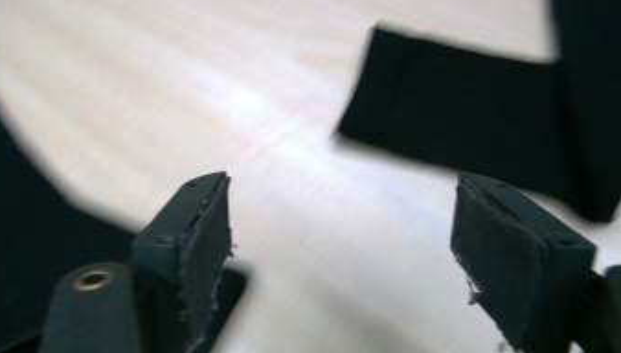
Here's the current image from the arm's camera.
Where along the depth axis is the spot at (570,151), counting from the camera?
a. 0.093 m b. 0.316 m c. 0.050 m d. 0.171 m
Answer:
d.
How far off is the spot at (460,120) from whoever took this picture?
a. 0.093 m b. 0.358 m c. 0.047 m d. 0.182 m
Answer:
d.
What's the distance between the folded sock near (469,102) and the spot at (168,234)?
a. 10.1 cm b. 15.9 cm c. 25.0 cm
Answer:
b.
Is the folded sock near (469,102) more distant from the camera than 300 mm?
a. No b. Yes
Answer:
a.
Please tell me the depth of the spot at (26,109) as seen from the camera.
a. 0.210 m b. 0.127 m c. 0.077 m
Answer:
a.
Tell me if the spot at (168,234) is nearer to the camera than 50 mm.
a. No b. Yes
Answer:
a.
